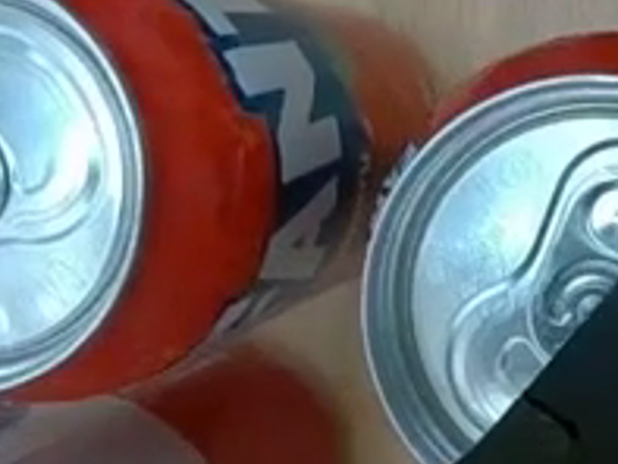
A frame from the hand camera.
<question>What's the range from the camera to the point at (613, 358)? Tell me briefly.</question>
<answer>Its depth is about 8.0 cm.</answer>
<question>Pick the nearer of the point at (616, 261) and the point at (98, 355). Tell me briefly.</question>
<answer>Looks like the point at (616, 261).</answer>
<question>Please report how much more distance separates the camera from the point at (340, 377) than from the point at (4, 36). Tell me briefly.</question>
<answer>11.7 cm more distance.</answer>
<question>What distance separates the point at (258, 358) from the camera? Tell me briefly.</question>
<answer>Looks like 24.5 cm.</answer>
